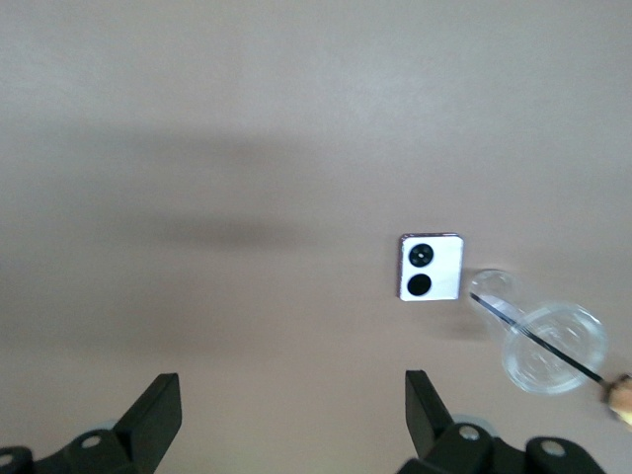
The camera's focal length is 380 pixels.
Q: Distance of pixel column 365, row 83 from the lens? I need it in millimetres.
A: 420 millimetres.
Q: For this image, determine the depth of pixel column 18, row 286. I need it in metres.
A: 0.483 metres.
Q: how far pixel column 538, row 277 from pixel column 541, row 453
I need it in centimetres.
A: 45.8 centimetres.
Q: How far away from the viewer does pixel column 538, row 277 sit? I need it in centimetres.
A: 49.0 centimetres.
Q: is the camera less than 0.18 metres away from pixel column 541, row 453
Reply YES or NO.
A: YES.
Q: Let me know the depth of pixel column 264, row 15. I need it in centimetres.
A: 39.9 centimetres.
